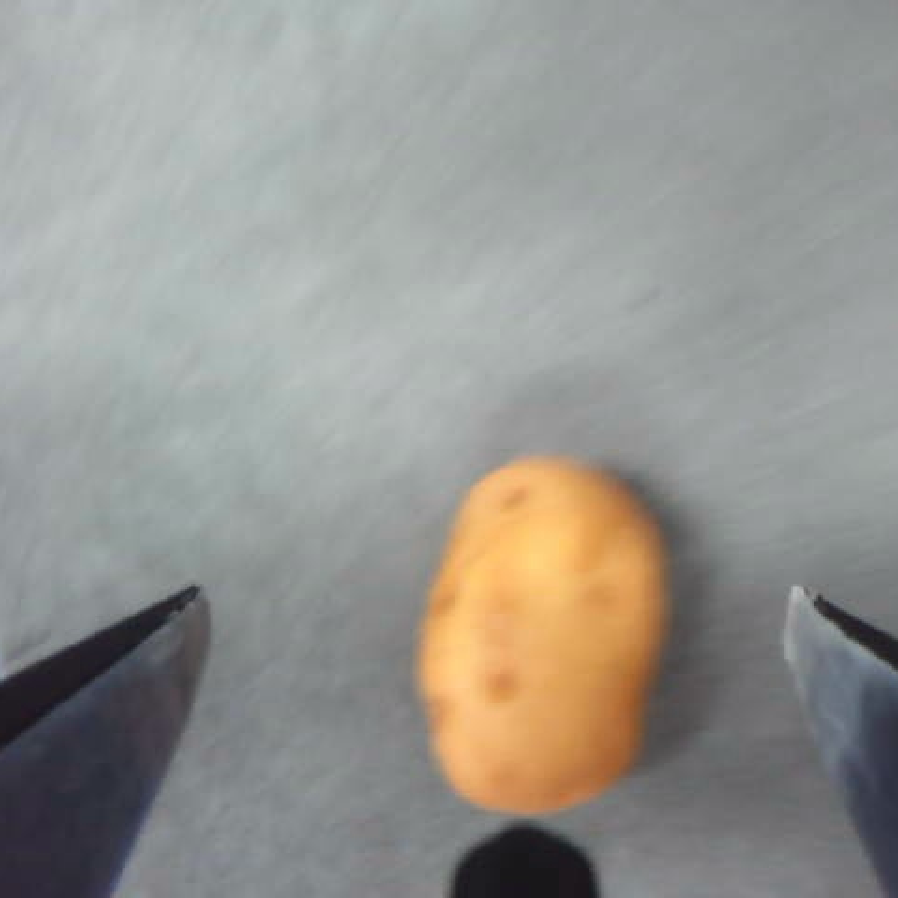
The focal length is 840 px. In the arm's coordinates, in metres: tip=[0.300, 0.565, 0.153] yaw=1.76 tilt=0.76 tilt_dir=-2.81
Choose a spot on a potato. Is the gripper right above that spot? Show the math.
Potato: pixel (547, 635)
Where the gripper would land: (550, 666)
Gap right in the picture: about -0.001 m
Gap up in the picture: about 0.007 m
Picture right, in the arm's axes = (cos(yaw), sin(yaw)) = (cos(1.76), sin(1.76)) = (-0.188, 0.982)
Picture up, in the arm's axes = (-sin(yaw), cos(yaw)) = (-0.982, -0.188)
Move = gap right * picture right + gap up * picture up = -0.001 * (-0.188, 0.982) + 0.007 * (-0.982, -0.188) = (-0.007, -0.002) m
Target = tip + move = (0.300, 0.565) + (-0.007, -0.002) = (0.293, 0.563) m
Distance to move = sqrt((-0.007)^2 + (-0.002)^2) = 0.007 m
Lined up (within 0.02 m)? 0.007 < 0.02, so yes
